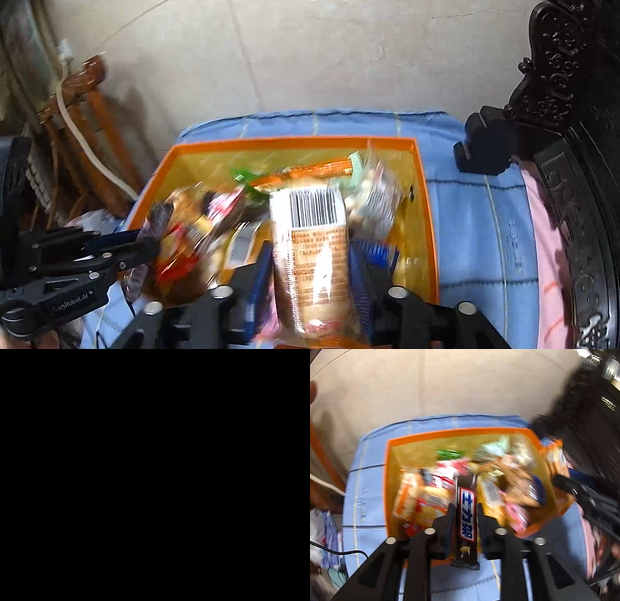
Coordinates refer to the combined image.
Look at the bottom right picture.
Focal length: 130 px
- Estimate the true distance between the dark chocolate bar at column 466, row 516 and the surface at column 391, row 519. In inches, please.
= 4.8
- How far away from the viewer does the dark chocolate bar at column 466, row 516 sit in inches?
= 4.2
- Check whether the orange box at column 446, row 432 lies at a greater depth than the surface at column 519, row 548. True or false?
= True.
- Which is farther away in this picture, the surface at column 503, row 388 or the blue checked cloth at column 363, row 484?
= surface at column 503, row 388
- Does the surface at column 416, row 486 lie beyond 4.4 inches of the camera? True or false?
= True.
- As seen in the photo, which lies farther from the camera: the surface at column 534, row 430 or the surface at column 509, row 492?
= surface at column 534, row 430
